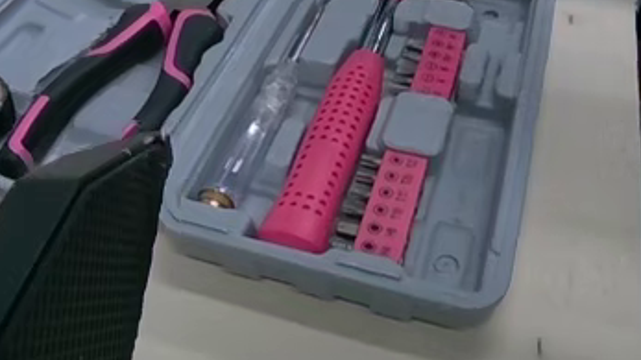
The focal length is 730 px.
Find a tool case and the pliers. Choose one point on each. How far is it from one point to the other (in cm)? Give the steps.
Tool case: pixel (28, 17), depth ≈ 32.3 cm
Pliers: pixel (180, 24), depth ≈ 31.1 cm
Difference across the image ≈ 7.1 cm
Depth difference = 32.3 - 31.1 = 1.2 cm
Total distance = √(difference across the image² + depth difference²) = √(7.1² + 1.2²) = 7.2 cm
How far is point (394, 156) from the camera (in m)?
0.259
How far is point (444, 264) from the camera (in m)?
0.233
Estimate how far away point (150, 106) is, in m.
0.279
